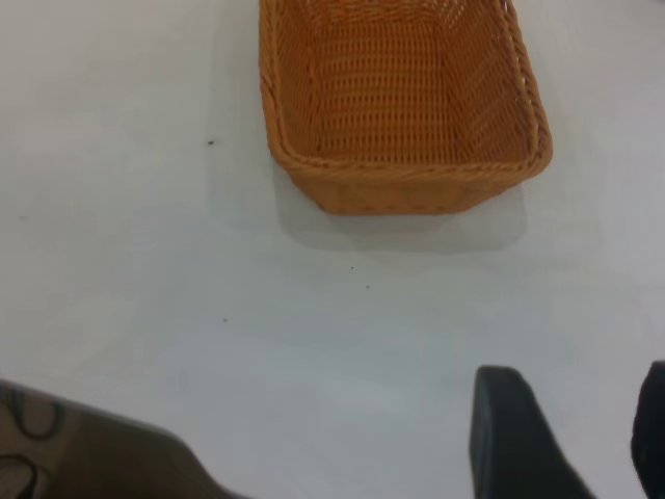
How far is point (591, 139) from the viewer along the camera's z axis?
1.841 ft

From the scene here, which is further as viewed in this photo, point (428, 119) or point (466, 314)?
point (428, 119)

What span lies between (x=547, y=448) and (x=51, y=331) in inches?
16.69

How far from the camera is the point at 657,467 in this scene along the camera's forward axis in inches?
4.74

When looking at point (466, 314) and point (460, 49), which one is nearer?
point (466, 314)

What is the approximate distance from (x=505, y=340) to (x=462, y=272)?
0.061 metres

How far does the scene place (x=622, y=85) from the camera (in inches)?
23.53

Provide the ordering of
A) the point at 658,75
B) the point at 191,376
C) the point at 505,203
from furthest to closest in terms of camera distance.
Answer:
the point at 658,75
the point at 505,203
the point at 191,376

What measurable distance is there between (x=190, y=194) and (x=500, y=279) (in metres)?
0.255

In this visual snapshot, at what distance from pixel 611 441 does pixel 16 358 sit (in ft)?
1.333

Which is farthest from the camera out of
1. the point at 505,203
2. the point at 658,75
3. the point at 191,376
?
the point at 658,75

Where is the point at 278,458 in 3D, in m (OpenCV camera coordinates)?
(-0.031, 0.132, 0.410)

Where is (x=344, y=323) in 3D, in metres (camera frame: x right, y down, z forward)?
(0.012, 0.051, 0.461)

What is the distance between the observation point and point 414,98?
56.4 cm

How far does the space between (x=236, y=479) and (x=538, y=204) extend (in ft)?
1.048

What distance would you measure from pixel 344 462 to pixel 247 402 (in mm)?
75

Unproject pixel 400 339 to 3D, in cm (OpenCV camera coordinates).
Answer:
(5.3, 6.1, 45.6)

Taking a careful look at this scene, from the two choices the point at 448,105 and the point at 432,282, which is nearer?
the point at 432,282

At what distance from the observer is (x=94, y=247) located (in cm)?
48.8

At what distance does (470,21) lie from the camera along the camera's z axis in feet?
1.781

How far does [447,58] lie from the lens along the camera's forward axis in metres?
0.582

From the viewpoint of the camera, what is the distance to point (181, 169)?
1.735 ft

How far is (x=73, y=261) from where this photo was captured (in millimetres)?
482
